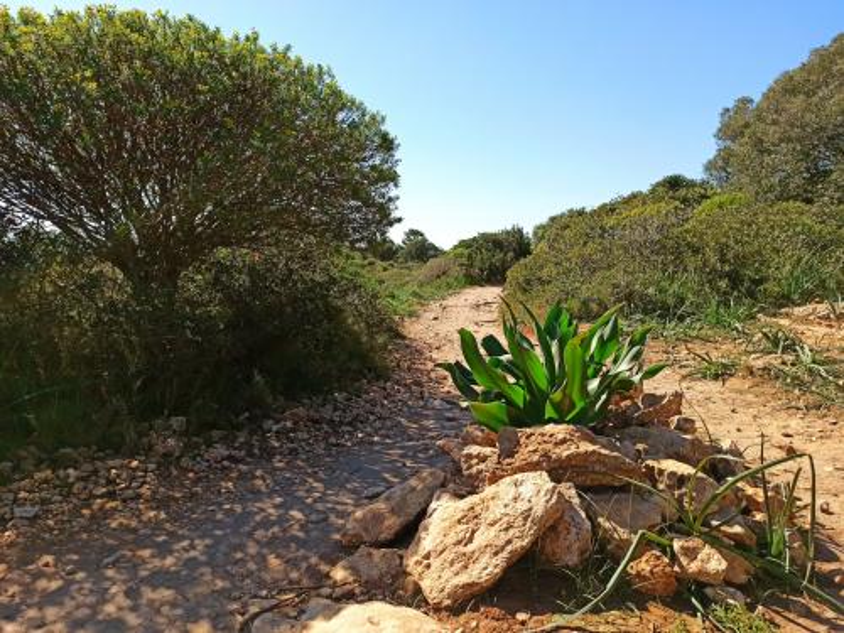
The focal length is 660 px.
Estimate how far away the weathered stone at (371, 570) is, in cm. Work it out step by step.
Endpoints: (329, 573), (404, 575)
Real size ≈ 35.6 cm
Apparent size = √((404 − 329)² + (575 − 573)²) = 75 px
Distance = focal length × real size / apparent size = 660 × 35.6 / 75 = 313.3 cm
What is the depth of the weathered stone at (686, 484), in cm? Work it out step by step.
Endpoints: (645, 460), (710, 498)
Real size ≈ 35.7 cm
Apparent size = √((710 − 645)² + (498 − 460)²) = 75 px
Distance = focal length × real size / apparent size = 660 × 35.7 / 75 = 314.2 cm
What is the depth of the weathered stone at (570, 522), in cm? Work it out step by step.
Endpoints: (572, 483), (543, 562)
Real size ≈ 35.9 cm
Apparent size = √((572 − 543)² + (562 − 483)²) = 84 px
Distance = focal length × real size / apparent size = 660 × 35.9 / 84 = 282.1 cm
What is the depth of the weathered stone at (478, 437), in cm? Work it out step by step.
Endpoints: (460, 433), (497, 437)
Real size ≈ 21.6 cm
Apparent size = √((497 − 460)² + (437 − 433)²) = 37 px
Distance = focal length × real size / apparent size = 660 × 21.6 / 37 = 385.3 cm
